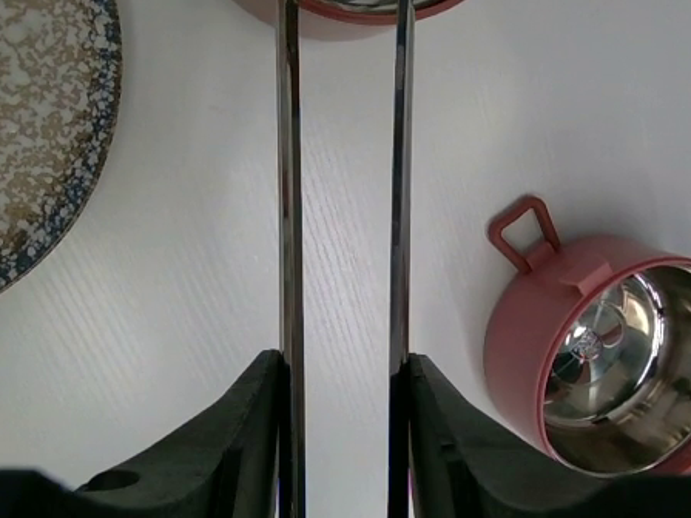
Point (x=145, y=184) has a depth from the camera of thirty-one centimetres.
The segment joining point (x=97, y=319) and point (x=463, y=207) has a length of twenty-one centimetres.
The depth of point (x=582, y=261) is thirty-three centimetres.
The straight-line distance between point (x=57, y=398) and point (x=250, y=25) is twenty-two centimetres.
